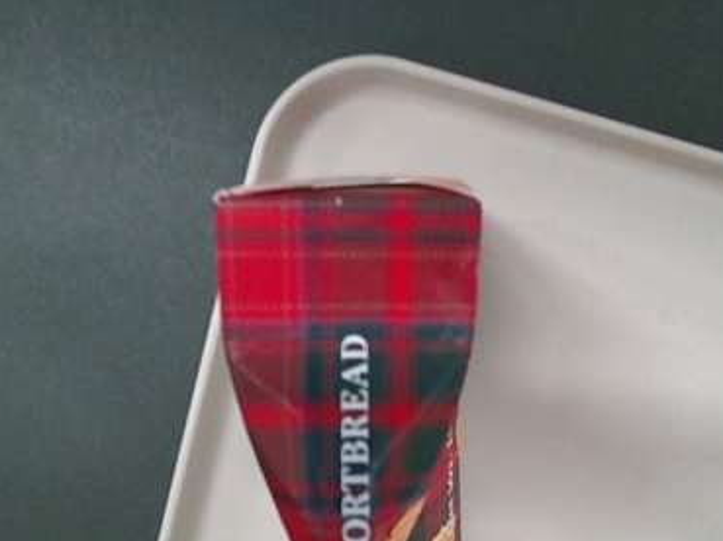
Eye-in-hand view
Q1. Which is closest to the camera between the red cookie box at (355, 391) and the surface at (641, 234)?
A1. the red cookie box at (355, 391)

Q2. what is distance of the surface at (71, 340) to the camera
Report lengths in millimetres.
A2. 232 millimetres

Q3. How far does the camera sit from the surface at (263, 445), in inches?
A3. 4.7 inches

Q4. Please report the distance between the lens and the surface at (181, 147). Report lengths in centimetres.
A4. 23.3 centimetres

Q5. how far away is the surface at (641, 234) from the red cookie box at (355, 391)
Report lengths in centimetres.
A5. 14.3 centimetres

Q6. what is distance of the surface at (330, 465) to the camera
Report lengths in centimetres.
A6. 11.9 centimetres

